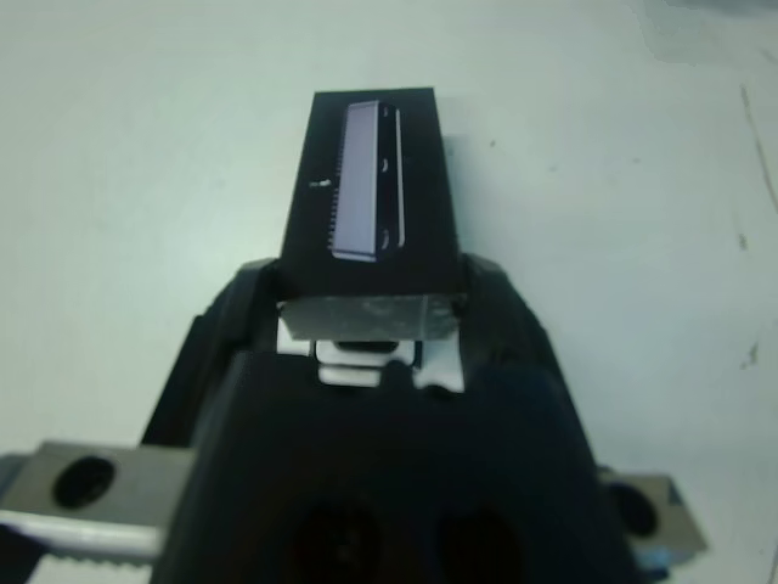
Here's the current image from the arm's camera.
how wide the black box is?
~5.3 cm

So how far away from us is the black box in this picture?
~10.5 cm

